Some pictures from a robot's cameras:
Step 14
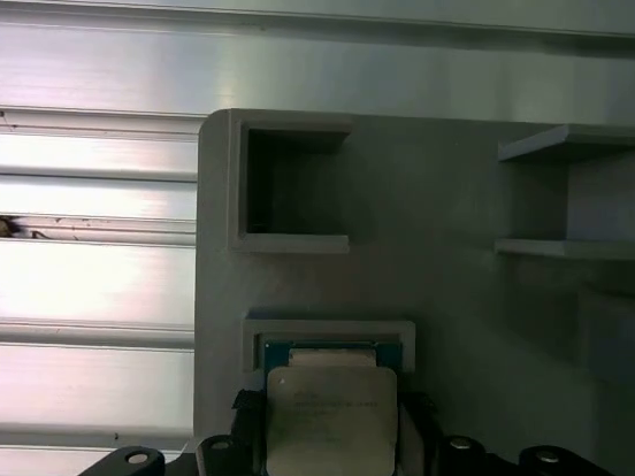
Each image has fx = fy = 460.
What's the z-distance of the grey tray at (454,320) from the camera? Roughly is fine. 17 cm from the camera.
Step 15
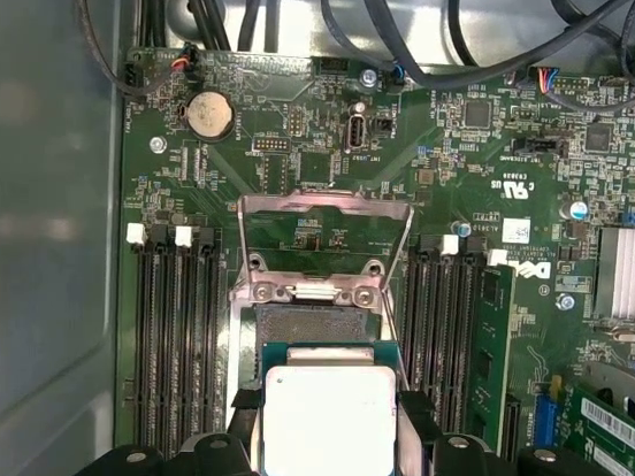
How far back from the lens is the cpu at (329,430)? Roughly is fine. 14 cm, roughly.
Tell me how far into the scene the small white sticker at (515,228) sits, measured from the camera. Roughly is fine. That's 22 cm.
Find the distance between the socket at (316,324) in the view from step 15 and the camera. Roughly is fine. Roughly 21 cm from the viewpoint.
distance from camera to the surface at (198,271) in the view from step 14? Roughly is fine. 16 cm, roughly.
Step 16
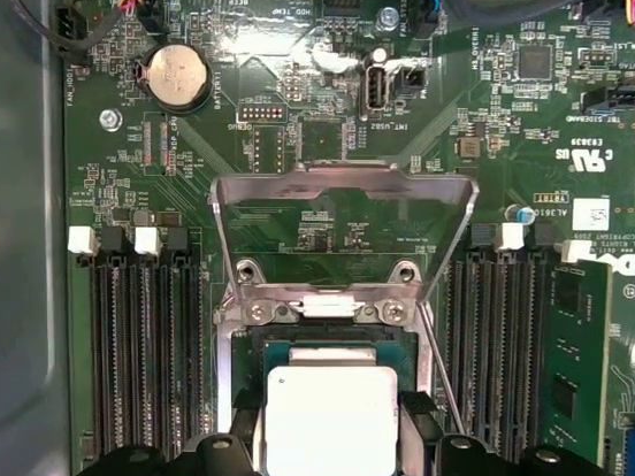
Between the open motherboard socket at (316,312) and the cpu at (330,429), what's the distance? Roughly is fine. 4 cm or so.
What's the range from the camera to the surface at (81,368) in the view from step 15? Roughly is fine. Maybe 18 cm.
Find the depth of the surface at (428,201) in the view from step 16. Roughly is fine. Around 16 cm.
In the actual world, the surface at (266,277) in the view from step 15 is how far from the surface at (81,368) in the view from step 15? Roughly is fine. Just about 9 cm.
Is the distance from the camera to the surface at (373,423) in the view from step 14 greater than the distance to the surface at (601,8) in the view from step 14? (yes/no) No.
